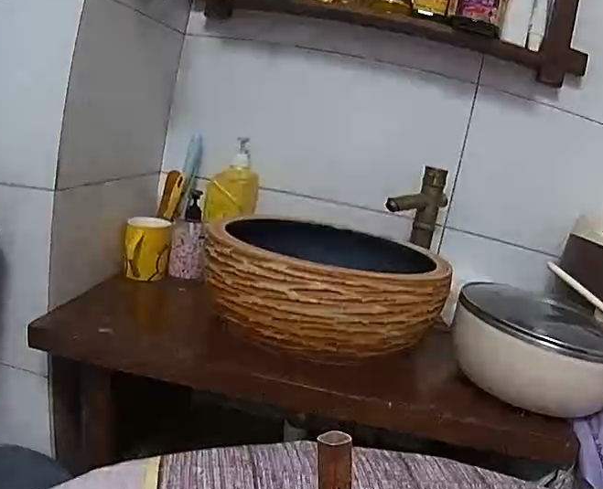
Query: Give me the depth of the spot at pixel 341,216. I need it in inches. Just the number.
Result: 43.8
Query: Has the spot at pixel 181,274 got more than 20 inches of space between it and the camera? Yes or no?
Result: yes
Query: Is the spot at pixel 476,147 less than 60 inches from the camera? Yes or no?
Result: yes
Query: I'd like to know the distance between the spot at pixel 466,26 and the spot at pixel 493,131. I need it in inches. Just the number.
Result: 8.8
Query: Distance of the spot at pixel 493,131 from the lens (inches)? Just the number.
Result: 41.1
